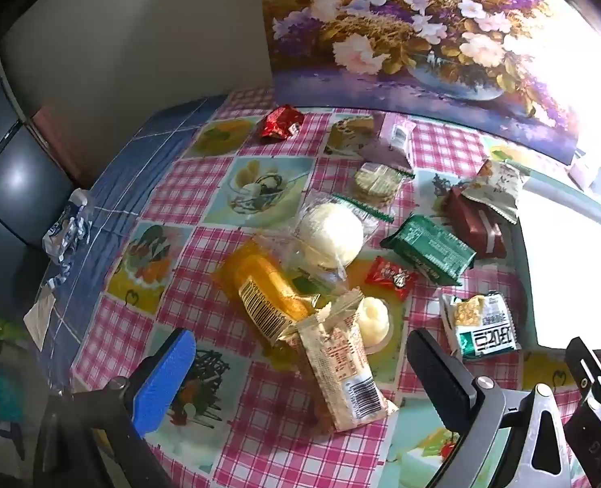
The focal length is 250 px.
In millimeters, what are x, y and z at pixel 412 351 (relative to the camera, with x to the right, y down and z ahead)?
(47, 44, 89)

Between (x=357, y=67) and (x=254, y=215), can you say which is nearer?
(x=254, y=215)

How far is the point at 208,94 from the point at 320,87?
1.101 ft

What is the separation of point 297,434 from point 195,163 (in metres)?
0.383

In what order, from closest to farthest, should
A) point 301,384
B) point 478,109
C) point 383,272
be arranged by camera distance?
point 301,384 → point 383,272 → point 478,109

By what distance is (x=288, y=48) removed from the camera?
0.319 meters

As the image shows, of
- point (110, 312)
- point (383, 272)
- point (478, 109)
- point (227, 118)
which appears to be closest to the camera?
point (383, 272)

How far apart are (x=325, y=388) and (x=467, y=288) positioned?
15.8 cm

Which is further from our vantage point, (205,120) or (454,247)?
(205,120)

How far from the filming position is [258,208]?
280 mm

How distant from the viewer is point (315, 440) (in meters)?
0.146

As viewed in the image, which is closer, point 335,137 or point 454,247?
point 454,247

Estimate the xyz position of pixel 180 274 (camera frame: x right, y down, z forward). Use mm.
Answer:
(-133, 33, 252)

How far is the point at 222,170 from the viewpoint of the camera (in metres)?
0.332

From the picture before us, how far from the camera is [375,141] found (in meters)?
0.262

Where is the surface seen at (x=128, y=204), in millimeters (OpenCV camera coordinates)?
(-294, -73, 349)

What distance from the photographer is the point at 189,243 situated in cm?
27.3

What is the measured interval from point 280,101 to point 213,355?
41.1 cm

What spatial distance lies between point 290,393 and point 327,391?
5.8 centimetres

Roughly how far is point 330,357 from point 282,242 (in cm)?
10.3

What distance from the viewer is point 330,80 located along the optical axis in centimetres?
34.3

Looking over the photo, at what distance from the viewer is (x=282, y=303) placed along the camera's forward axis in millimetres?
172

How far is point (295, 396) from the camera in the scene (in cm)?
17.0
